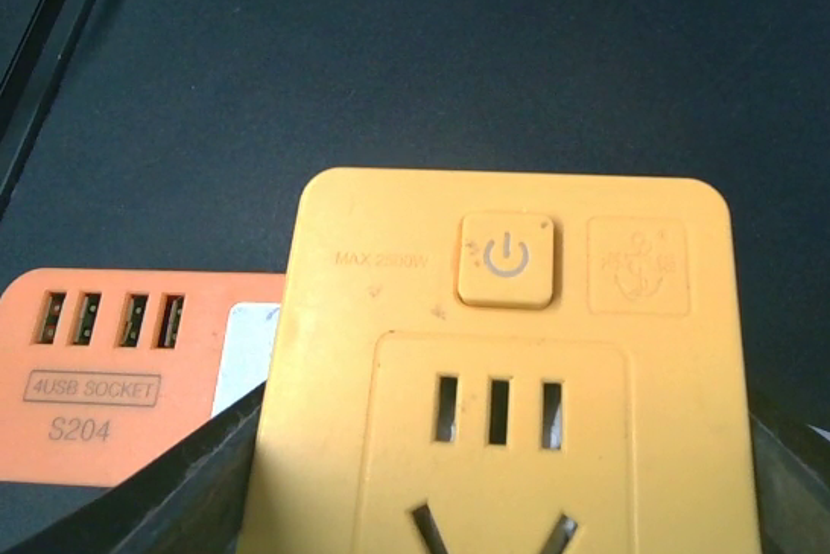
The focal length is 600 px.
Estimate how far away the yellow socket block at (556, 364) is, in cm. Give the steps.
Actual size ~ 5.8 cm
Opposite edges: (272, 364), (742, 364)
Apparent size = 742 - 272 = 470 px
Depth = focal length * actual size / apparent size = 600 * 5.8 / 470 = 7.4 cm
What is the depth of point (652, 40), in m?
0.191
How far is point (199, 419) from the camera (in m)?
0.130
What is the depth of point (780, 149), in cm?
17.4
